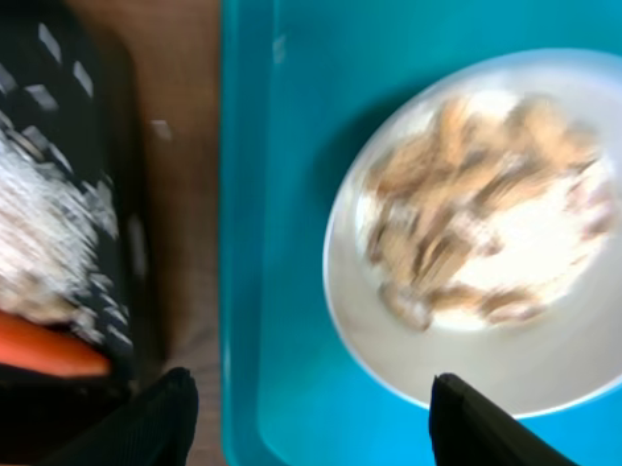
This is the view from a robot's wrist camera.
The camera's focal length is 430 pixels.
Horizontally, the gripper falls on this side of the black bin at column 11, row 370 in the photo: right
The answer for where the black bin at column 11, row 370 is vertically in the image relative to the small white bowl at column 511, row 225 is down.
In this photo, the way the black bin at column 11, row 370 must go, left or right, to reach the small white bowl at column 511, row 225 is right.
